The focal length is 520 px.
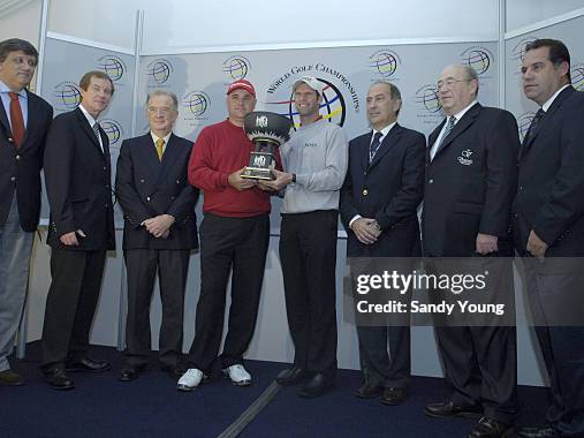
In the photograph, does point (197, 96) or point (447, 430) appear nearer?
point (447, 430)

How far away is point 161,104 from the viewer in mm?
3088

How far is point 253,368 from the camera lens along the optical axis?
3358 mm

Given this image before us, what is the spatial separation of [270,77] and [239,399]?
84.8 inches

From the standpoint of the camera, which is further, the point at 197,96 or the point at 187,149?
the point at 197,96

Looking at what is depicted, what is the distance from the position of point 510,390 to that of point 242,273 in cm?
144

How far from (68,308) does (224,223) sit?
3.18 feet

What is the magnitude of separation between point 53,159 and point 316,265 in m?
1.50

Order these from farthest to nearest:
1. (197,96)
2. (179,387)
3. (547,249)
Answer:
(197,96) > (179,387) > (547,249)

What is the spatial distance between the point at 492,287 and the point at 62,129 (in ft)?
7.60

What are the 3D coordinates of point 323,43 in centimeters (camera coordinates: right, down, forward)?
(21, -120, 357)

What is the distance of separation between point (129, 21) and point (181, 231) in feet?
6.11

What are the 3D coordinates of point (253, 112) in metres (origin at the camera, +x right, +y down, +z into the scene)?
(-0.20, -0.55, 2.70)

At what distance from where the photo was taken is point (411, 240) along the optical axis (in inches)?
108

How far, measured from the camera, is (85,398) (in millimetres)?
2592

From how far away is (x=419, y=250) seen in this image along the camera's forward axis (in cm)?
281

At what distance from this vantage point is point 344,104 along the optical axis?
3.54m

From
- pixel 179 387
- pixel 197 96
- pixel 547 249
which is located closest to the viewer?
pixel 547 249

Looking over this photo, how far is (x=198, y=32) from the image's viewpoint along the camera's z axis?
3.90 metres

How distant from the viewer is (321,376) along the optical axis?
2.78 metres

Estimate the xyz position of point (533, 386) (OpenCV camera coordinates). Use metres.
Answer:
(1.46, 1.01, 3.20)

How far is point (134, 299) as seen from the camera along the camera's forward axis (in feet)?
10.0

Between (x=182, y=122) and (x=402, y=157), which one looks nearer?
(x=402, y=157)
